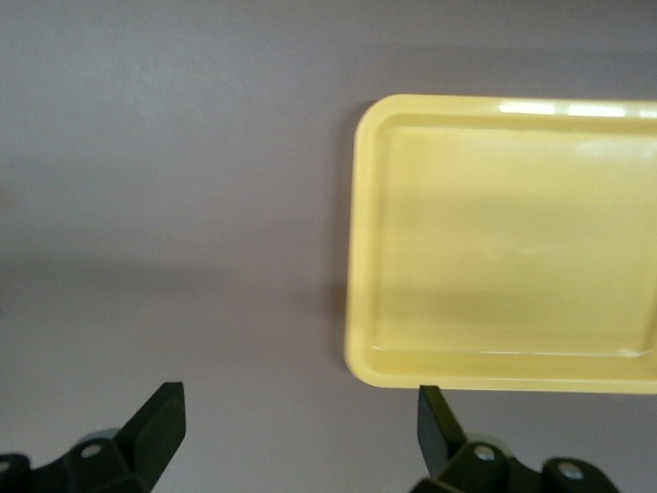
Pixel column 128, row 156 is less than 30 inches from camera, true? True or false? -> True.
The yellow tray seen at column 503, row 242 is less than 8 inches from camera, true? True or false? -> False.
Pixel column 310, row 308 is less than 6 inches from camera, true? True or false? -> False.
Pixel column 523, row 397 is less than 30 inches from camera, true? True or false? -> True.
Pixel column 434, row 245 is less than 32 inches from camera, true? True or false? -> True.
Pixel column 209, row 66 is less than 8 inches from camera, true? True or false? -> False.
